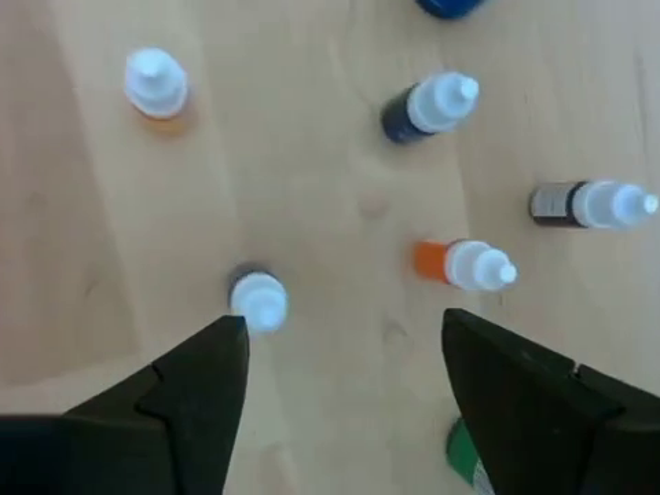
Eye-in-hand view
What's farther from the viewpoint: the surface at (492, 466) or the surface at (253, 125)?
A: the surface at (253, 125) B: the surface at (492, 466)
A
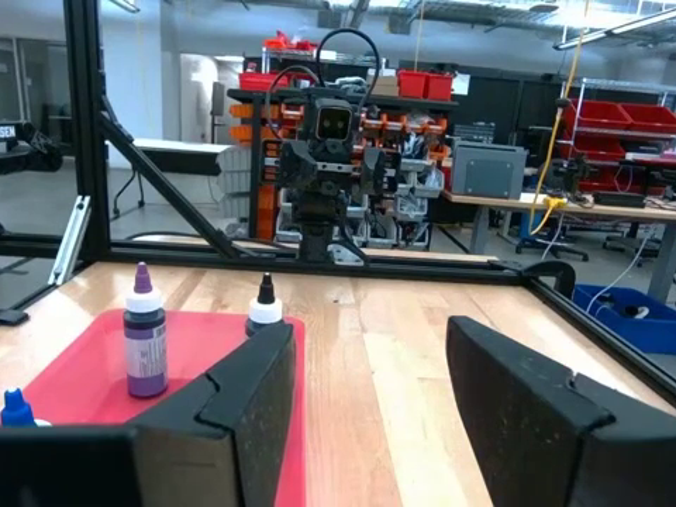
What's farther from the viewpoint: the surface at (500, 83) or the surface at (634, 354)?
A: the surface at (634, 354) B: the surface at (500, 83)
B
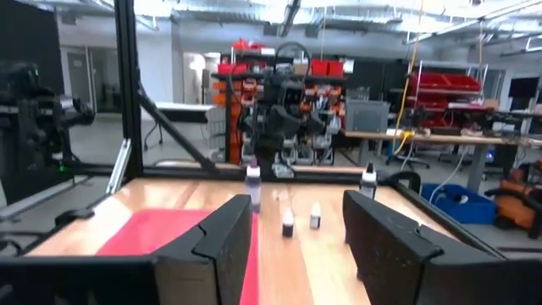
What's farther from the viewpoint: the surface at (380, 252) or the surface at (478, 208)?
A: the surface at (380, 252) B: the surface at (478, 208)
B
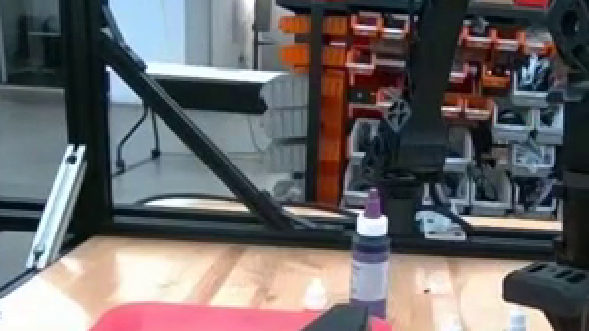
What's farther from the viewpoint: the surface at (253, 56) or the surface at (60, 276)?
A: the surface at (253, 56) B: the surface at (60, 276)
A
